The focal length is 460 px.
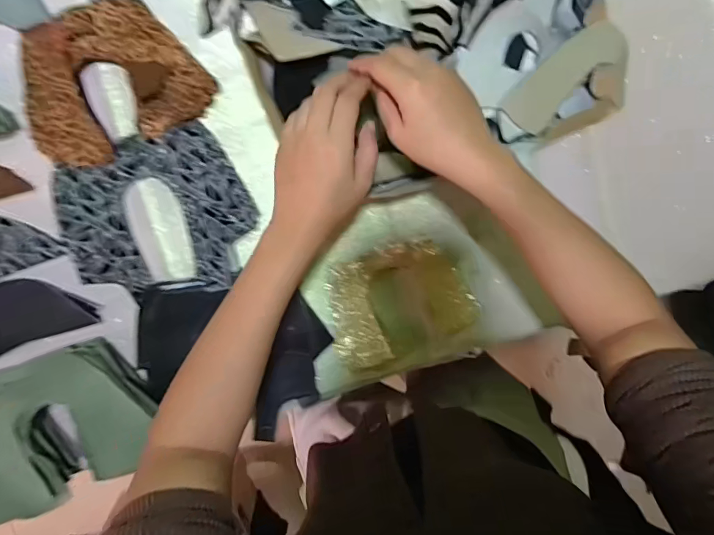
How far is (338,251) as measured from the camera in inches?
21.39

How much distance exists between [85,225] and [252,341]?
0.27 m

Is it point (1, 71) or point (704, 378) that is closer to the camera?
point (704, 378)

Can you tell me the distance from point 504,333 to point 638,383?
0.25 m

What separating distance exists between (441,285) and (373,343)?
106 millimetres

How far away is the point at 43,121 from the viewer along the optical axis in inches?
19.37

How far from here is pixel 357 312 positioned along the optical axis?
0.55 meters

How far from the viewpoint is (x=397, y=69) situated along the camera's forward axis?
1.119 feet

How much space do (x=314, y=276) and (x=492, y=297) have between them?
0.21m

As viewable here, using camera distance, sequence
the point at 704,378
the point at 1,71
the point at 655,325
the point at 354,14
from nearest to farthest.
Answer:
the point at 704,378, the point at 655,325, the point at 354,14, the point at 1,71

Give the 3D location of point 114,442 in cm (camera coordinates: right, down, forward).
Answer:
(-25.0, 18.1, 49.3)

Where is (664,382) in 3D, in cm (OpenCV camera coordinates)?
(20.3, 7.6, 29.4)

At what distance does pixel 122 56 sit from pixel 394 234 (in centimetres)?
34.0

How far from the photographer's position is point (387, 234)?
0.55 metres

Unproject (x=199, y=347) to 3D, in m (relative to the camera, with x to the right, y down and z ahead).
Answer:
(-0.124, 0.064, 0.376)

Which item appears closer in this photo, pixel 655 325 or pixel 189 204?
pixel 655 325

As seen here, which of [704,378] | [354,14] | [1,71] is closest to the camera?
[704,378]

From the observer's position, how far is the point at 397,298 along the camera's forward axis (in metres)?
0.55

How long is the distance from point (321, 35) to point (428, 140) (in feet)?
0.59

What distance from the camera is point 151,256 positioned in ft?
1.75

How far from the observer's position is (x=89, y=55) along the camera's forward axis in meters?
0.49

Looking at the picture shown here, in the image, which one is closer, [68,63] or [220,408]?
[220,408]

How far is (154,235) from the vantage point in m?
0.54
